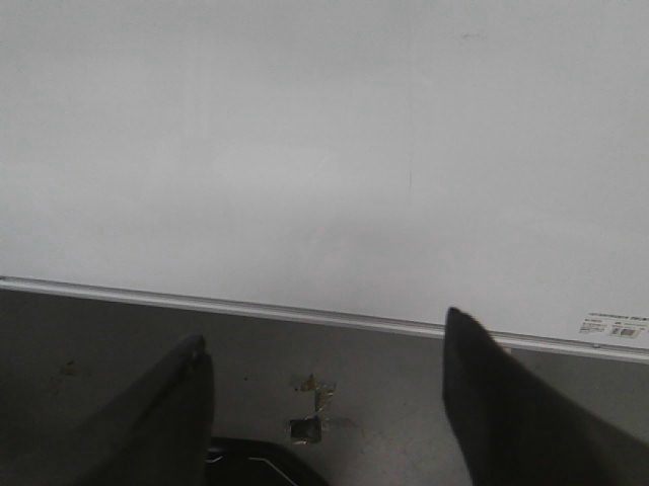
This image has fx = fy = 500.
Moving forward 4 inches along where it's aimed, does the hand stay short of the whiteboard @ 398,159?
yep
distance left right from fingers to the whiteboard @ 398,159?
right 4.4 centimetres
